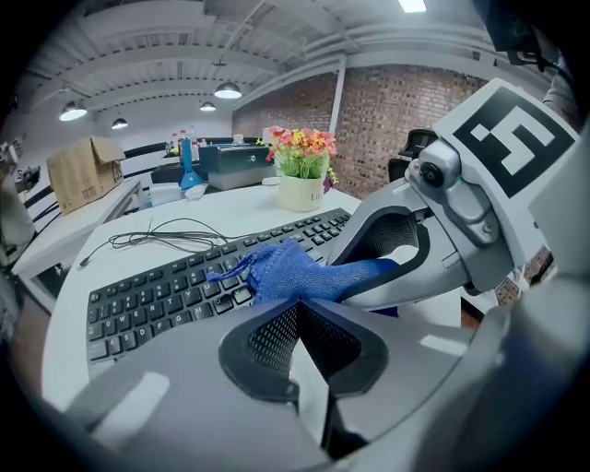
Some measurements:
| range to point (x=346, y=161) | 78.4 inches |
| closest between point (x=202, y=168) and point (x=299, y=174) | point (x=299, y=174) |
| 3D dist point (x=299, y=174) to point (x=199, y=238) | 9.4 inches |
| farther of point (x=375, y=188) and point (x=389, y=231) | point (x=375, y=188) |
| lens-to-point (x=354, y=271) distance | 4.1 inches |
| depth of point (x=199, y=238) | 7.8 inches |
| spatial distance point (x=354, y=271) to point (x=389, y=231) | 2.1 inches |
